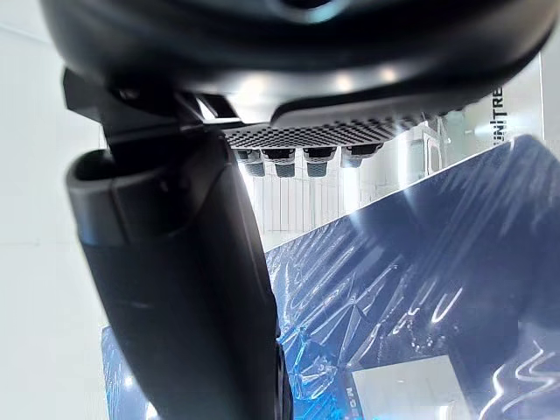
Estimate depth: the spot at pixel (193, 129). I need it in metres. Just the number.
0.05

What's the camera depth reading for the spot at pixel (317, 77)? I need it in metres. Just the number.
0.05

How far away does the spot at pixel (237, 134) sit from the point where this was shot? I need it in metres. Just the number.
0.07

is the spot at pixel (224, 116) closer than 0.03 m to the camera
No

